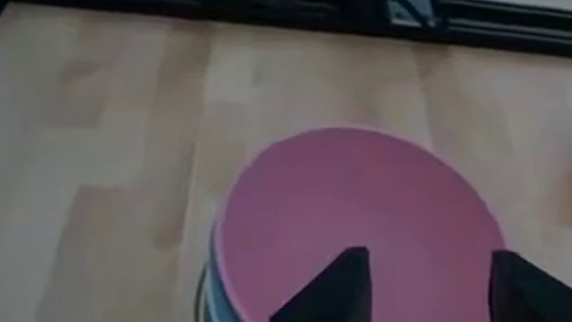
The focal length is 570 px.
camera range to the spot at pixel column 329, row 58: 61.1 centimeters
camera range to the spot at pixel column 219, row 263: 25.5 centimeters
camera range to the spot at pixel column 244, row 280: 28.3 centimeters
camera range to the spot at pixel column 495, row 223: 29.3 centimeters
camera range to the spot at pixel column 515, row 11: 67.3 centimeters
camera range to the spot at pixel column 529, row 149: 54.3 centimeters
